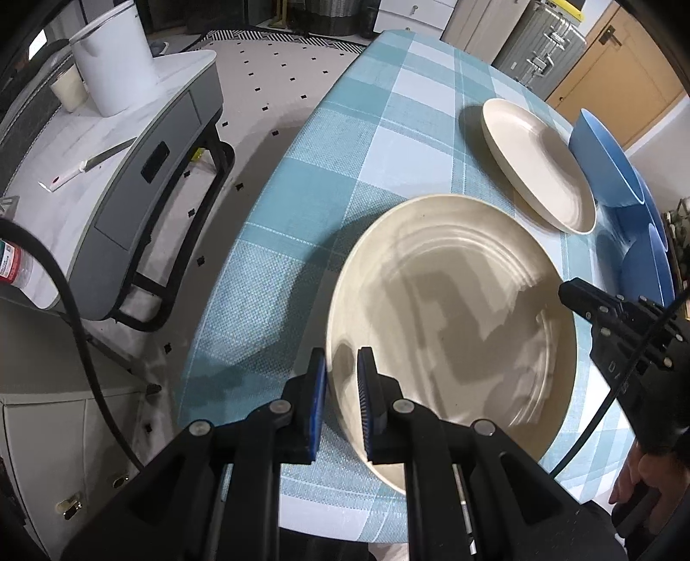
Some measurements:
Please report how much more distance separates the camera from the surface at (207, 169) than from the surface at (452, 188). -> 45.0 centimeters
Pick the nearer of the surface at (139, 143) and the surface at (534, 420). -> the surface at (534, 420)
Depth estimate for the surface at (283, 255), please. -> 16.2 centimeters
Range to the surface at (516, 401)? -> 15.0 centimeters
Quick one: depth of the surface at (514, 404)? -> 14.9 centimeters
